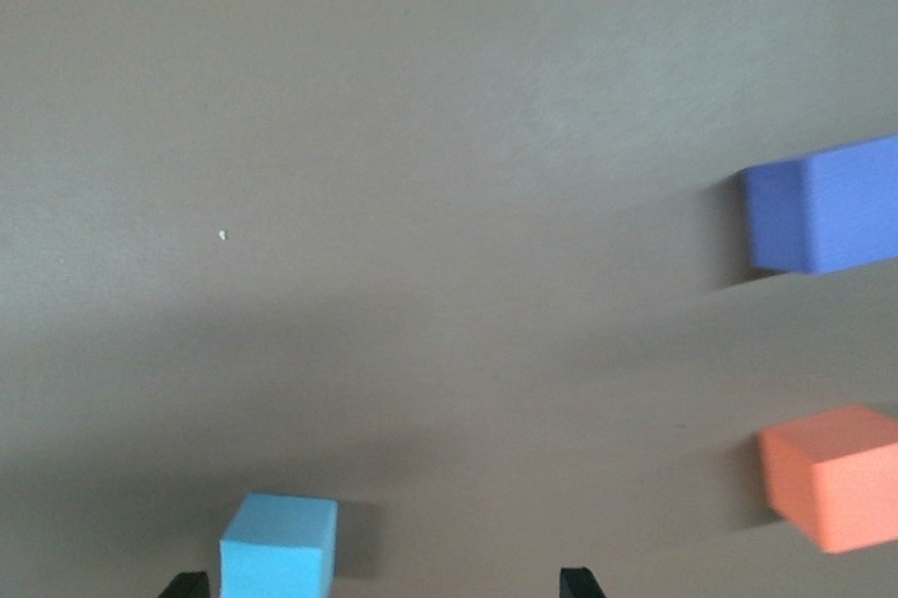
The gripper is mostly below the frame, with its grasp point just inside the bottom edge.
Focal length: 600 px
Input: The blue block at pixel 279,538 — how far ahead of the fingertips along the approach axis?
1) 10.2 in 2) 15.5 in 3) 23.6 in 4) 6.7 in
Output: 4
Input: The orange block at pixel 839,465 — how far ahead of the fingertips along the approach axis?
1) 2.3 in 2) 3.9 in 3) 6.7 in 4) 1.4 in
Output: 3
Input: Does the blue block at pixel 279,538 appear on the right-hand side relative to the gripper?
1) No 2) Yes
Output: 1
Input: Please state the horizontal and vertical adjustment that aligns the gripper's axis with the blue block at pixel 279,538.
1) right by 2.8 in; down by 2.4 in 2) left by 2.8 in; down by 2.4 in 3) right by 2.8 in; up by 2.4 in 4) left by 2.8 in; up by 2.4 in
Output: 2
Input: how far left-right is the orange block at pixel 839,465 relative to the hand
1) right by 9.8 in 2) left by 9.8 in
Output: 1
